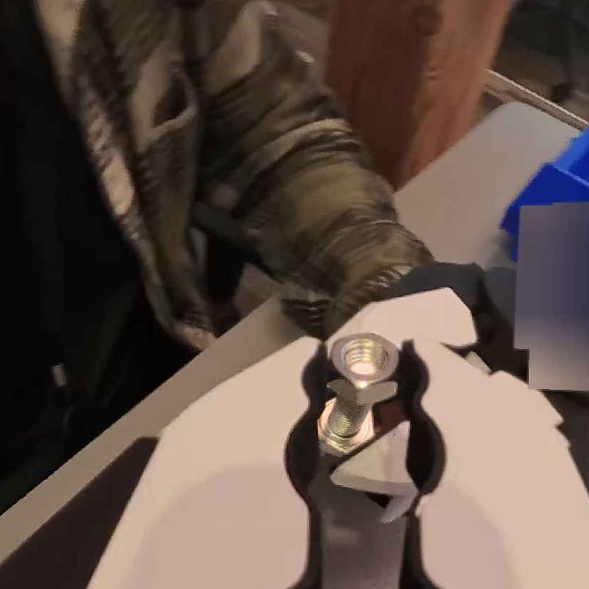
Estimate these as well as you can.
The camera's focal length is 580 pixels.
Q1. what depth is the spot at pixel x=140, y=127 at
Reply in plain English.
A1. The camera sees the spot at pixel x=140, y=127 at a depth of 36.7 centimeters.

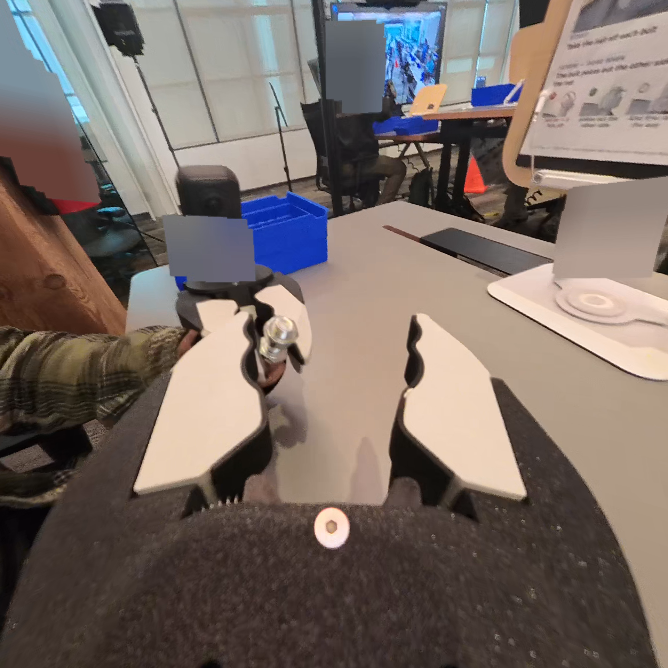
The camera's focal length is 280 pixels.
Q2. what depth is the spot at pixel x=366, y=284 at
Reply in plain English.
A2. The camera sees the spot at pixel x=366, y=284 at a depth of 49.4 centimeters.

